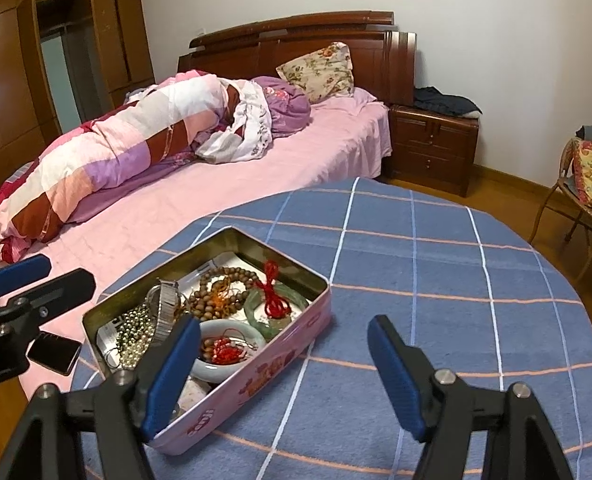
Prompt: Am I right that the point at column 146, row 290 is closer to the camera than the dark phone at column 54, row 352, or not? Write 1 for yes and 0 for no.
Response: 1

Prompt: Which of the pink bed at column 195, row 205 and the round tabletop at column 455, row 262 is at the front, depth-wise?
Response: The round tabletop

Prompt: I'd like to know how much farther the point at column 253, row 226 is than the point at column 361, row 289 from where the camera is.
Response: About 8.9 cm

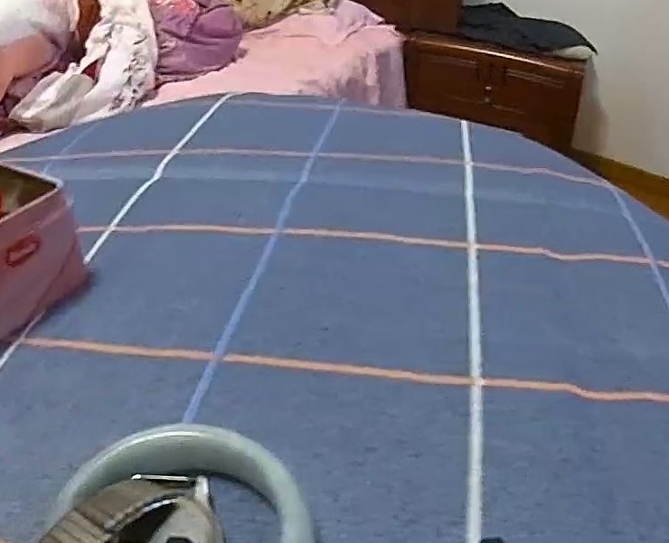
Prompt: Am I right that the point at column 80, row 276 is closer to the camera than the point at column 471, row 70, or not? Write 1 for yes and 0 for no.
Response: 1

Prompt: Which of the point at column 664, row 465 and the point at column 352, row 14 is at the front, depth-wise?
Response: The point at column 664, row 465

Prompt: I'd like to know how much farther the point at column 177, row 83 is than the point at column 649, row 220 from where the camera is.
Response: About 83.1 cm

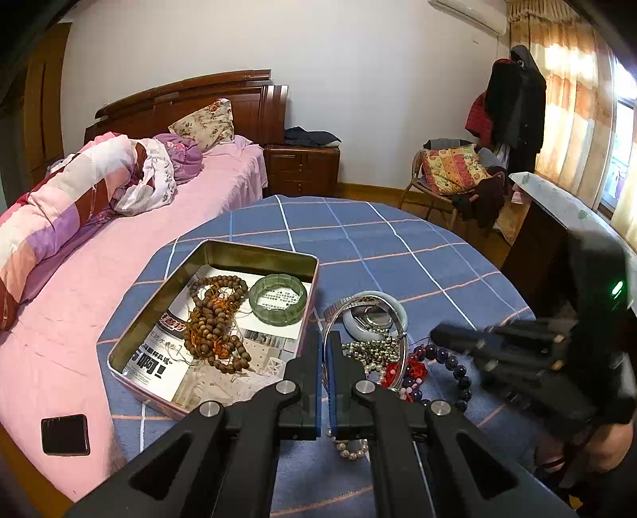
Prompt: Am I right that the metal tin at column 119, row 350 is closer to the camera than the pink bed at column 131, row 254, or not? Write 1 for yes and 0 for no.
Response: 1

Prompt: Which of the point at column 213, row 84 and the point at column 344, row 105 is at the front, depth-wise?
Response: The point at column 213, row 84

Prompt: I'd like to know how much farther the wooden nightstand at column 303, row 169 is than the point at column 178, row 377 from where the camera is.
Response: About 145.2 cm

